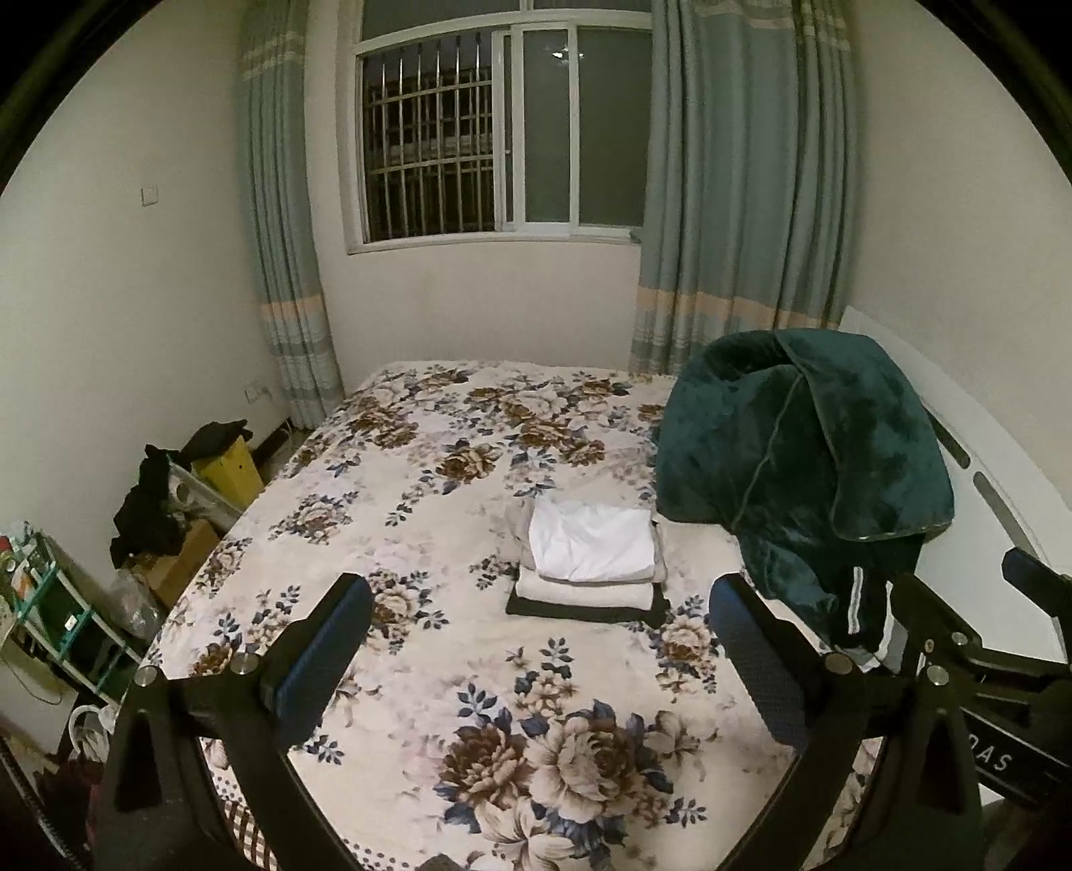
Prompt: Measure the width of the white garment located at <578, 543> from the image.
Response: 22.2 centimeters

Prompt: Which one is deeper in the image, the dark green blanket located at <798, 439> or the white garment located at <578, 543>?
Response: the dark green blanket

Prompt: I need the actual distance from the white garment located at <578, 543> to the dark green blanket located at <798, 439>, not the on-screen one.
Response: 58.9 centimeters

